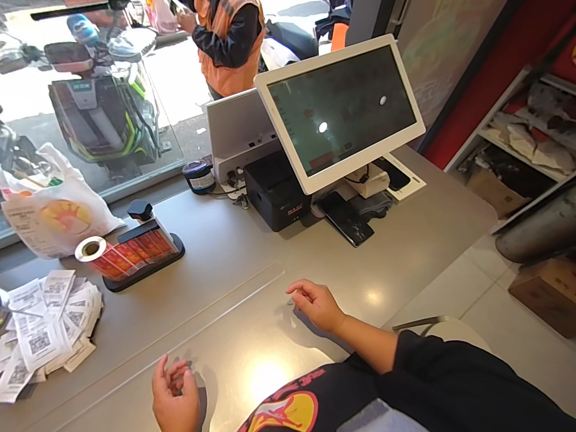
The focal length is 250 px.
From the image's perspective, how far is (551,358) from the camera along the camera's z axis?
1.33 meters

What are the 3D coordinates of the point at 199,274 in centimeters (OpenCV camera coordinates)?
(-24.1, 15.7, 67.9)

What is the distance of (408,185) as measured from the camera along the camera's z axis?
0.76 metres

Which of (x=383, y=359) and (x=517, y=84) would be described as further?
(x=517, y=84)

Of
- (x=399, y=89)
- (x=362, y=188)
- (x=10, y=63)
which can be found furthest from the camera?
(x=10, y=63)

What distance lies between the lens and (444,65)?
1.16 metres

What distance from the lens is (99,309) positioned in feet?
1.78

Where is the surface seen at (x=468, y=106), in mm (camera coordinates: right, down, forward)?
(1051, -642, 1464)

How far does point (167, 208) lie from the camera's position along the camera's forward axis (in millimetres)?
719

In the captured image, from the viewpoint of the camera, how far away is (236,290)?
0.58m

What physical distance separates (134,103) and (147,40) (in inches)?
15.18

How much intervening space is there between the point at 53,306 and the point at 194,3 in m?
1.59

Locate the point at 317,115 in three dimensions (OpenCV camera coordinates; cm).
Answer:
(6.3, -21.3, 53.3)

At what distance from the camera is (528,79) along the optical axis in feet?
3.99

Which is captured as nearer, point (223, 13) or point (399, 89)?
point (399, 89)

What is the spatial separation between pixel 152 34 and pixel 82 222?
5.351ft

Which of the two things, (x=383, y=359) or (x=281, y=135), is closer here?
(x=383, y=359)

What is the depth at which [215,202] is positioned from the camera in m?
0.77

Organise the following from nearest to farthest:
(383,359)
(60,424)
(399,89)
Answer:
1. (383,359)
2. (60,424)
3. (399,89)

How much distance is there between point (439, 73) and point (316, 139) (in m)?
1.06

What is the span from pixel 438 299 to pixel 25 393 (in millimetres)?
1717

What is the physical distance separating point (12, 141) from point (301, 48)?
2.40 meters

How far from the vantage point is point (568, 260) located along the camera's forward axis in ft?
4.24
